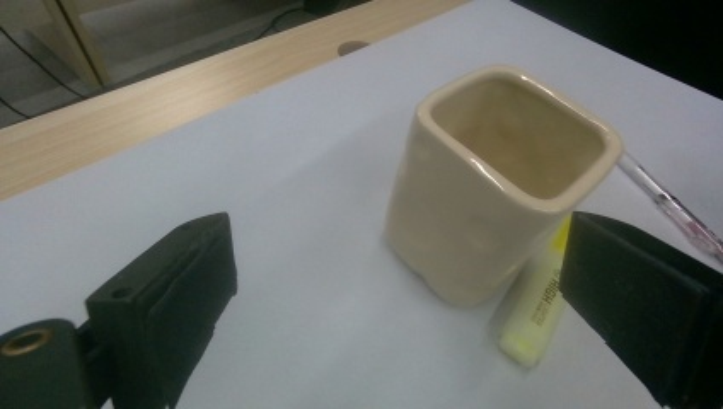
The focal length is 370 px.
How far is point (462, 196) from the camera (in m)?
0.16
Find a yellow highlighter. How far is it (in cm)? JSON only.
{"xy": [531, 324], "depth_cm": 21.2}
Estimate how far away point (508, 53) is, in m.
0.42
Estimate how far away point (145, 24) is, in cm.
157.2
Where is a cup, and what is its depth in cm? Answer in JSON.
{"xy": [510, 154], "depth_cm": 22.8}
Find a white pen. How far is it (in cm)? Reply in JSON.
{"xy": [703, 239], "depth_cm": 28.0}
